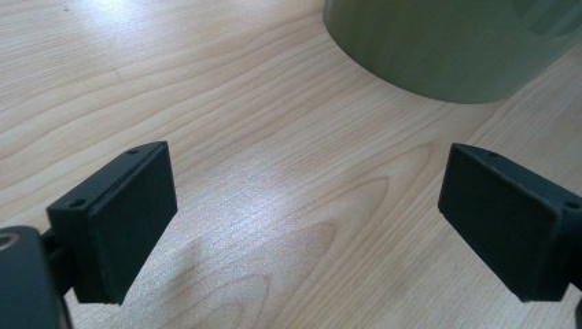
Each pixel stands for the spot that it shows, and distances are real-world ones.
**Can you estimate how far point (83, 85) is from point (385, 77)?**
Around 0.17 metres.

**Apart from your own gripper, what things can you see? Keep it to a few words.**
A green rounded container-like object on a wooden surface

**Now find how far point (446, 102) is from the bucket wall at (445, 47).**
Straight line: 0.04 metres.

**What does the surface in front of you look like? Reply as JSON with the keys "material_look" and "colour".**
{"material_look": "wood grain", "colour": "light brown"}

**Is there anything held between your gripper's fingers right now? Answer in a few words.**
No, nothing is held

